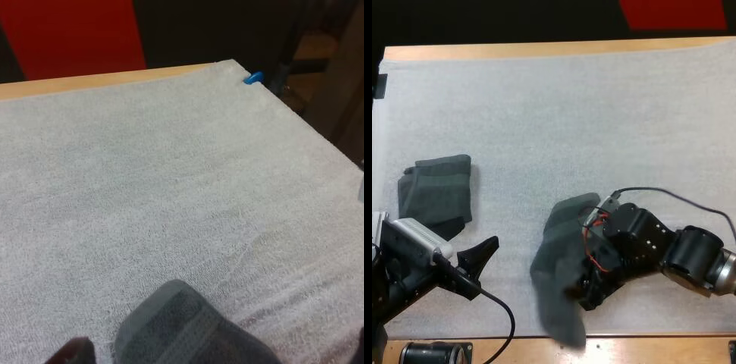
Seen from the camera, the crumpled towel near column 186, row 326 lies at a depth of forty-one centimetres.
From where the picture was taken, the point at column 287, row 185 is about fifty-nine centimetres away.
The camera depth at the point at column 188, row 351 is thirty-nine centimetres.
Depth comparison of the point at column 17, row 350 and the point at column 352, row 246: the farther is the point at column 352, row 246.
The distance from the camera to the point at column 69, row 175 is fifty-two centimetres.
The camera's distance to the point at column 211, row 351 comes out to forty centimetres.
